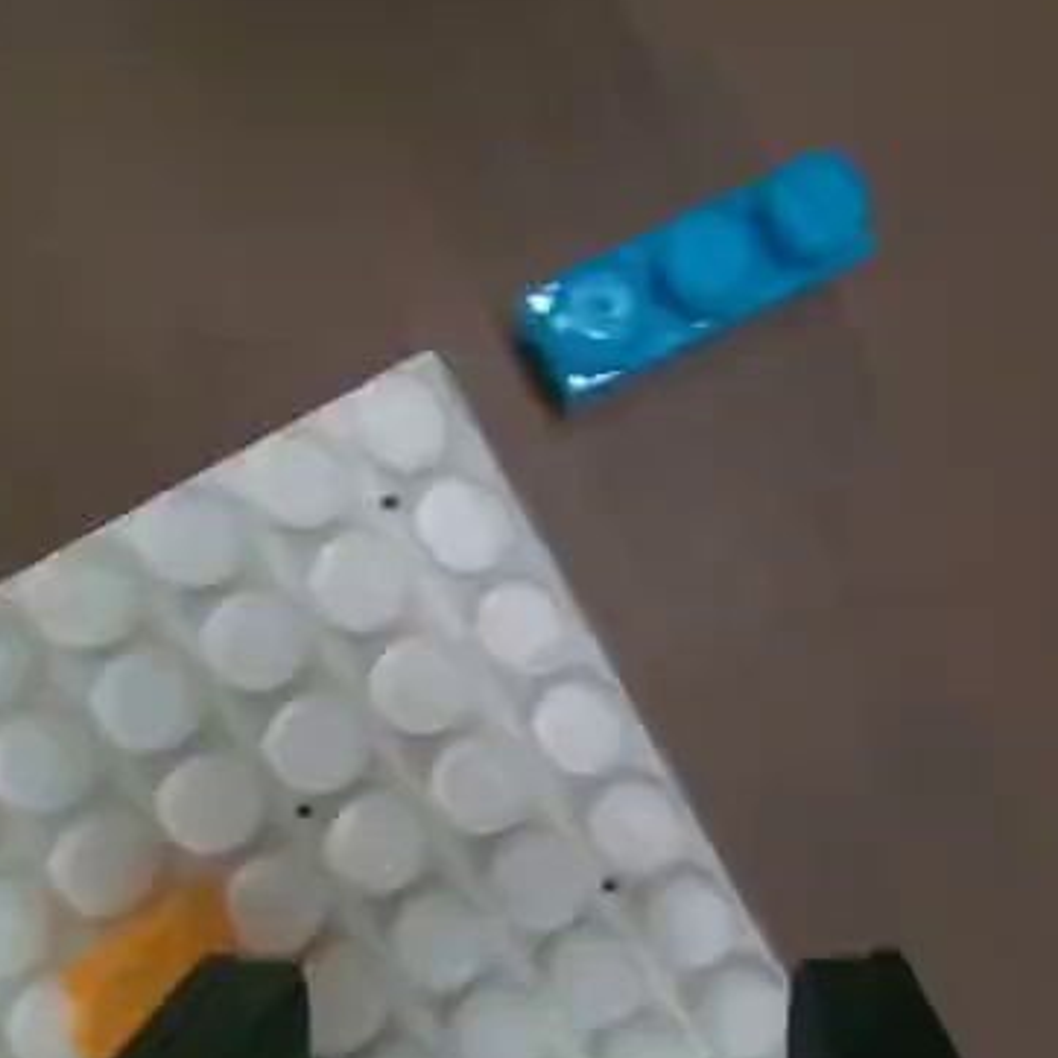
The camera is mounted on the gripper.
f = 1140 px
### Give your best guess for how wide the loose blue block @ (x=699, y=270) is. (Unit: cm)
Close to 3.4 centimeters.

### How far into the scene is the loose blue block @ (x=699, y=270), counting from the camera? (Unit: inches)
Roughly 11.2 inches from the viewpoint.

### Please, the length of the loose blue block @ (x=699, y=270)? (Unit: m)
Somewhere around 0.111 meters.

